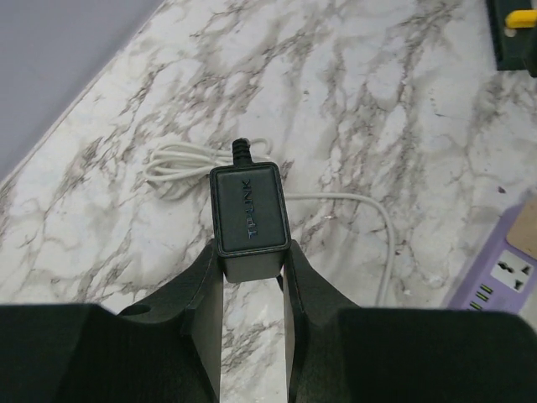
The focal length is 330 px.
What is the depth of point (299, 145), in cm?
43.7
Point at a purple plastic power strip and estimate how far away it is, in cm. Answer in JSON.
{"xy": [480, 285], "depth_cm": 34.2}
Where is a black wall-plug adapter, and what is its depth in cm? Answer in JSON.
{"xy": [252, 234], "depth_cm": 11.3}
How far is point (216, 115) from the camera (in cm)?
46.2
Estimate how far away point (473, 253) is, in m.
0.380
